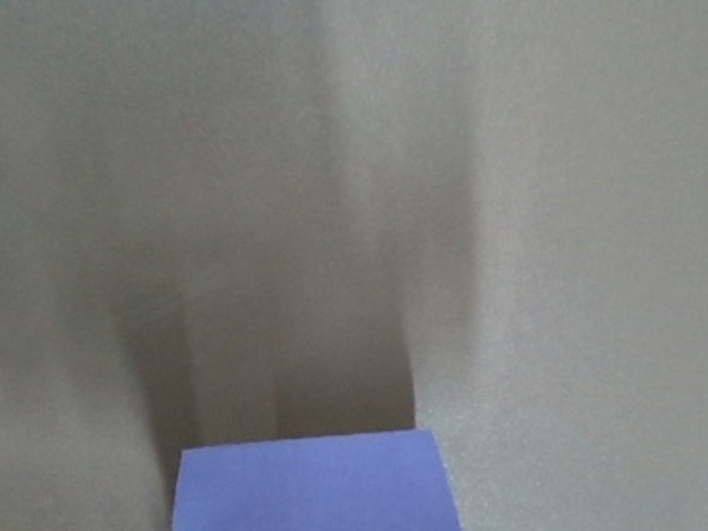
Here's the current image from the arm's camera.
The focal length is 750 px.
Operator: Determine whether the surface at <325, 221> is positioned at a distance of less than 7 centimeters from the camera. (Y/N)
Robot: N
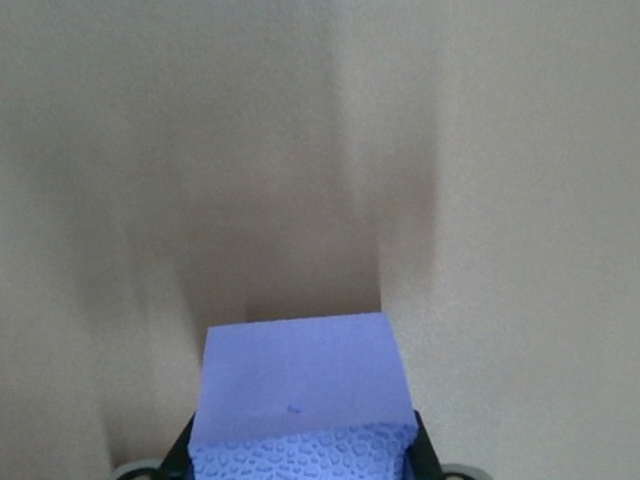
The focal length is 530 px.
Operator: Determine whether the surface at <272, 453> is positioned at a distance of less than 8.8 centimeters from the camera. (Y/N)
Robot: N
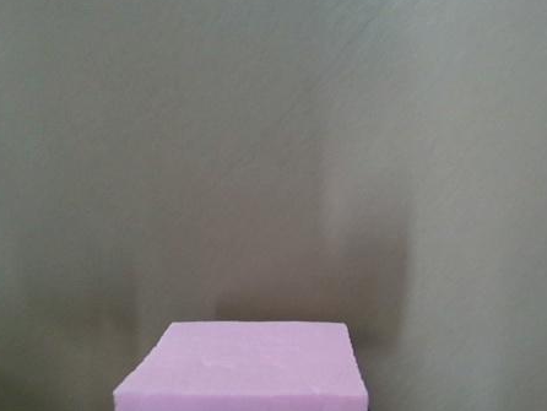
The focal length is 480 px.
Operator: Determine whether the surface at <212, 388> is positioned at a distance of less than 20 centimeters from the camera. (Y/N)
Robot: Y
